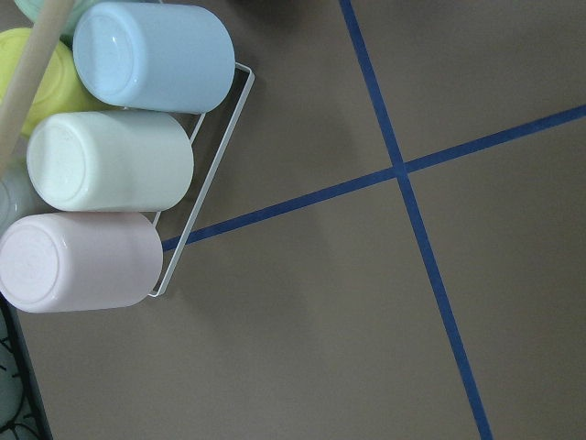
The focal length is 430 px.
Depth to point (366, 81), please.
It's roughly 38.4 centimetres from the lens.

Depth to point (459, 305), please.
It's roughly 37.1 centimetres from the lens.

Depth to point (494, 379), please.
It's roughly 36.6 centimetres from the lens.

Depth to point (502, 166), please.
It's roughly 36.8 centimetres from the lens.

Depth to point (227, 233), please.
It's roughly 39.9 centimetres from the lens.

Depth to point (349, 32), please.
It's roughly 38.6 centimetres from the lens.

